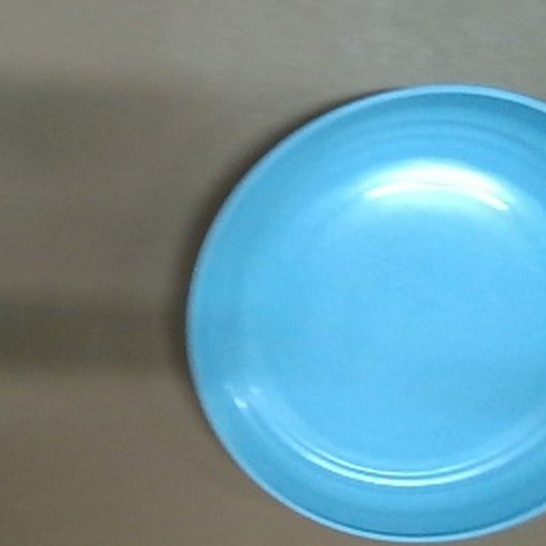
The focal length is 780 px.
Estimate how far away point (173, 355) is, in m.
0.352
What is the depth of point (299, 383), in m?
0.346
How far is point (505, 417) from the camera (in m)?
0.341
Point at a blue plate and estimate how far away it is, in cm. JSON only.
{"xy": [435, 305], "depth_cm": 33.2}
